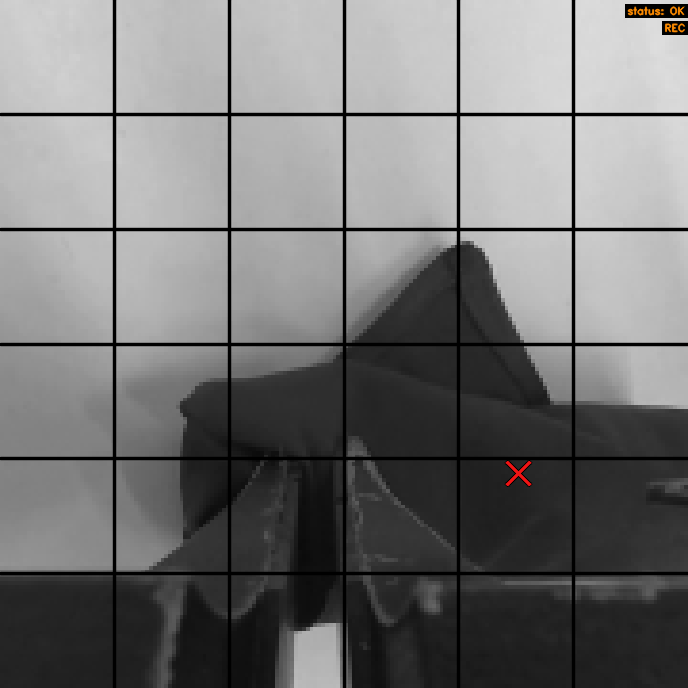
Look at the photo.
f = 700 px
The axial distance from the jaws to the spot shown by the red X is 0.015 m.
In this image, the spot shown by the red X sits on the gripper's right.
